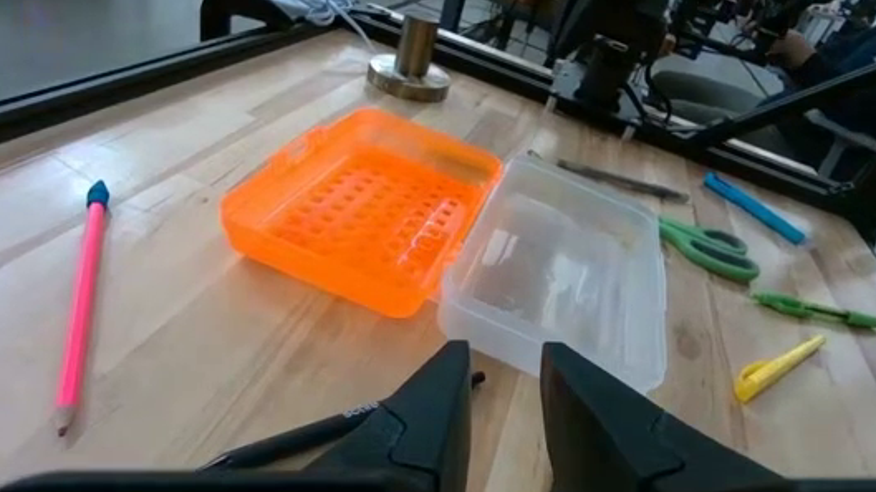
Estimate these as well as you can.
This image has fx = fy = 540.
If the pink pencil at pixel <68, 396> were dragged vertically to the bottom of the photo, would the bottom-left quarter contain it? Yes.
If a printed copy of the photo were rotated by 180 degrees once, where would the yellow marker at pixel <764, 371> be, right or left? Left.
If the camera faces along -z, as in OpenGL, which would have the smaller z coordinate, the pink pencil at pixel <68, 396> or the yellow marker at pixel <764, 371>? The yellow marker.
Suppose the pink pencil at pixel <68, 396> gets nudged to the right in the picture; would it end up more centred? Yes.
